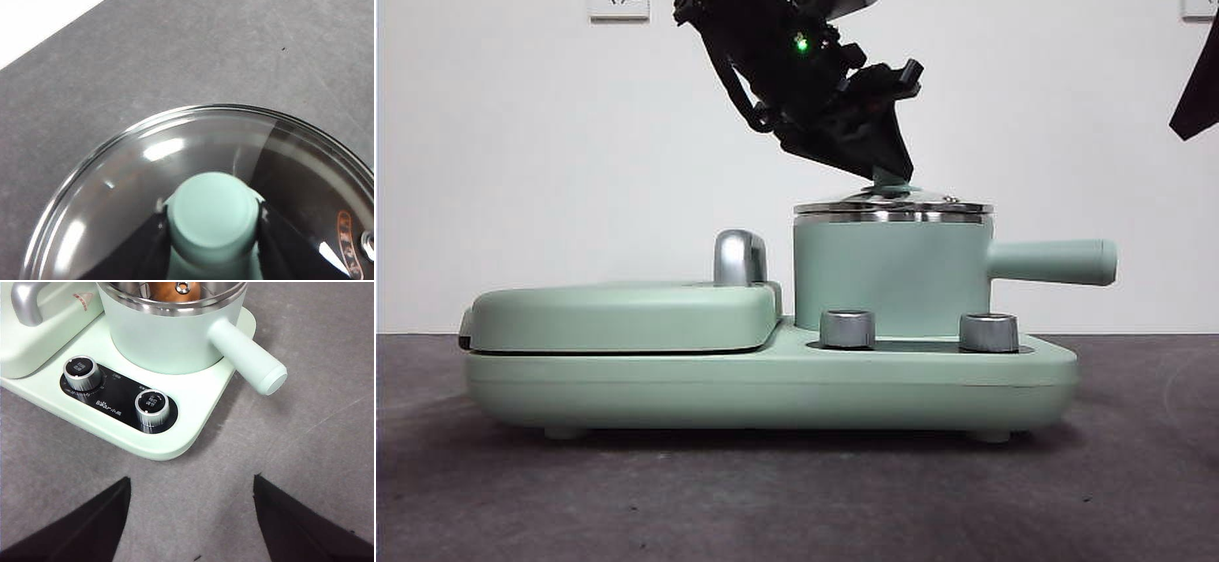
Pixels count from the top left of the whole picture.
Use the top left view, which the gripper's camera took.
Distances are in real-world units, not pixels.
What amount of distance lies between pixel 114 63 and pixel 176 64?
8.0 centimetres

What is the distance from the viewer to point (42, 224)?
0.168 m

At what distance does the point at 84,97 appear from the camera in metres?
0.426

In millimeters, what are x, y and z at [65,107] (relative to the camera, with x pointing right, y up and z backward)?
(-137, 37, -420)

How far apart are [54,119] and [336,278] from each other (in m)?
0.385

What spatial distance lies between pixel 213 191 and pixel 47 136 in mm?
323

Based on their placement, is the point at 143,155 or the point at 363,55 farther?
the point at 363,55

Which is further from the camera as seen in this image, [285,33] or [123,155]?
[285,33]

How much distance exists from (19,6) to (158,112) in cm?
23.2

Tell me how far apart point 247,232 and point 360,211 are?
0.087 metres

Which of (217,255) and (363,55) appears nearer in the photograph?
(217,255)

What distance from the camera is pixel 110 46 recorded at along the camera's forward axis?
477mm

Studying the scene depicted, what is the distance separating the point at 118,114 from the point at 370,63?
0.294 metres

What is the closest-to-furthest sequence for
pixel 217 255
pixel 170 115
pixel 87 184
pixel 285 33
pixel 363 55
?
pixel 217 255
pixel 87 184
pixel 170 115
pixel 363 55
pixel 285 33

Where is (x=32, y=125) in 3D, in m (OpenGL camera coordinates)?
(-0.169, 0.016, -0.410)

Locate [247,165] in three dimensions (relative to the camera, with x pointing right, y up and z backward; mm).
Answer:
(32, -14, -190)

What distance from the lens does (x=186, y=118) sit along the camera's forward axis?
20.2 centimetres

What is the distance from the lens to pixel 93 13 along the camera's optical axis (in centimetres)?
52.6

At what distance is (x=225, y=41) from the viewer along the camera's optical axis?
0.455m

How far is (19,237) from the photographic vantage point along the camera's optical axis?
1.083 feet

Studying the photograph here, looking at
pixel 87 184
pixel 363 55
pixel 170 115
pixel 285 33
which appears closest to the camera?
pixel 87 184

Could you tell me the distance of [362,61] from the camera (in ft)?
1.316

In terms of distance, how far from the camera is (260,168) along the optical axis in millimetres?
188
